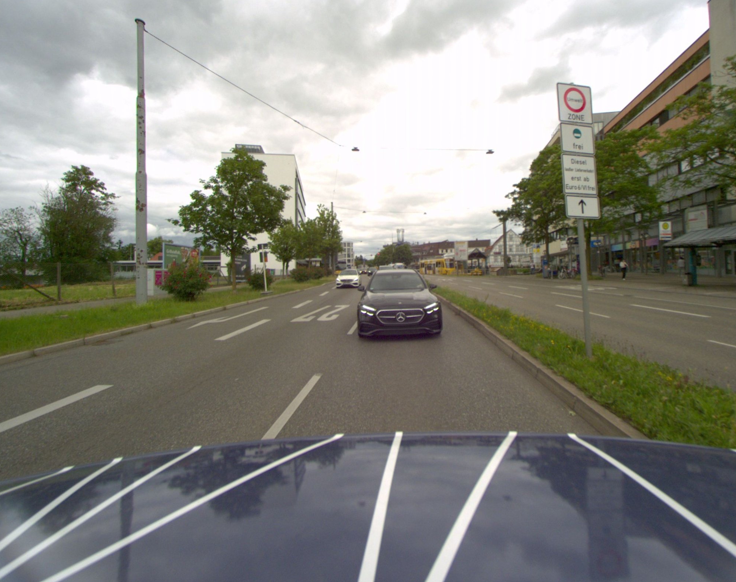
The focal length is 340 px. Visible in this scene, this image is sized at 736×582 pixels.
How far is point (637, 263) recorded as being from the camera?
1476 inches

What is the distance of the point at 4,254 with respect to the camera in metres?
38.5

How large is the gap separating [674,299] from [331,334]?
56.2 feet

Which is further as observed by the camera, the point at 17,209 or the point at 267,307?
the point at 17,209

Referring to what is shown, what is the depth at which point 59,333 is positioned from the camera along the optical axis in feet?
29.5

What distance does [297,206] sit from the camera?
68.7 meters

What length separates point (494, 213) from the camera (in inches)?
1419

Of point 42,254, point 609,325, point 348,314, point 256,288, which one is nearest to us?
point 609,325

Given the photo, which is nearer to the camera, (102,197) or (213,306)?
(213,306)

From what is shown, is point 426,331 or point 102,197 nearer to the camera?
point 426,331

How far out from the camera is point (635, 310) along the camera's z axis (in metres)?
12.1

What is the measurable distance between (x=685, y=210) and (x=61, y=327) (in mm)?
39003

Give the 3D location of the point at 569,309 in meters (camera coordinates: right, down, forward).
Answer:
(7.91, 0.73, 12.49)

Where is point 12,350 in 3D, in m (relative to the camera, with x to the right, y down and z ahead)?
(-7.15, 1.16, 7.74)

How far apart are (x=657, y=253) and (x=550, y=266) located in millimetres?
12348

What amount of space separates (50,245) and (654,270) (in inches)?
2605

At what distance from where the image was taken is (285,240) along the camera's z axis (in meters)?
48.7

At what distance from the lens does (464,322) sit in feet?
30.7

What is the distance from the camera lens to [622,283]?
960 inches

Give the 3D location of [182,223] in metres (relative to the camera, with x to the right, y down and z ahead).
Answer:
(-10.54, -3.97, 20.36)

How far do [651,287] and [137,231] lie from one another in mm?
28086

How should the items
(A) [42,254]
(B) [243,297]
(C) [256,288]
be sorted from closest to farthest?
(B) [243,297], (C) [256,288], (A) [42,254]

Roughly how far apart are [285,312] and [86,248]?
40192 mm
